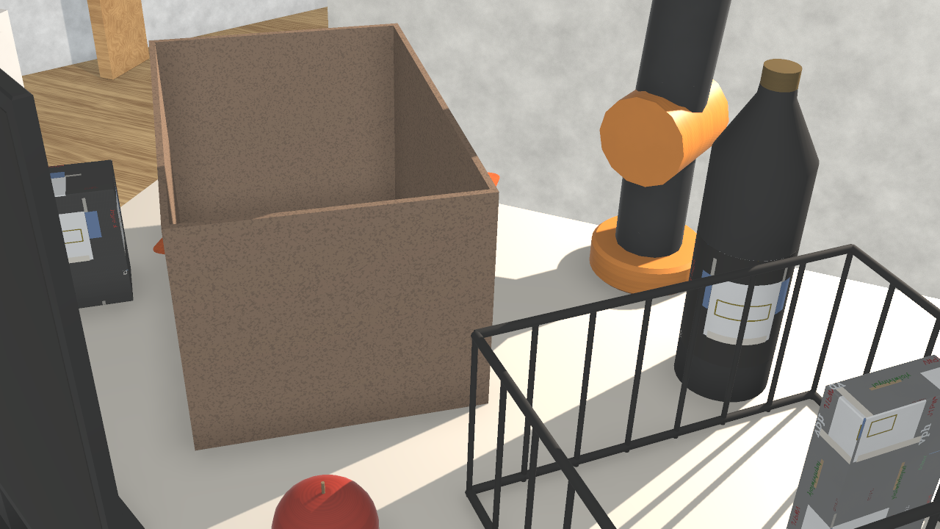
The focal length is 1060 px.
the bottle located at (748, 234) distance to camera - 34.5 inches.
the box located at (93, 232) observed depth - 40.3 inches.
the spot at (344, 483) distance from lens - 30.6 inches.
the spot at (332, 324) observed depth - 34.1 inches.
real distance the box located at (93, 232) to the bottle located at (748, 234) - 24.1 inches.
